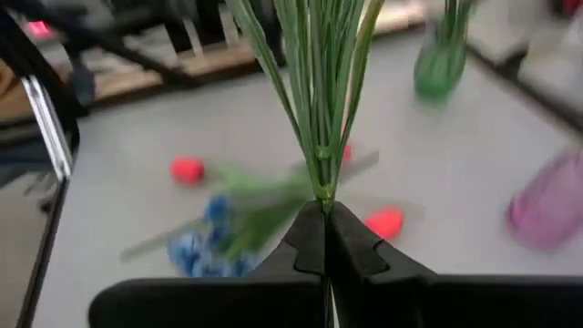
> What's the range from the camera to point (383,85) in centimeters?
52.8 centimeters
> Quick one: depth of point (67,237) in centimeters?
38.1 centimeters
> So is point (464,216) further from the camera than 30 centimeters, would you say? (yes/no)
Yes
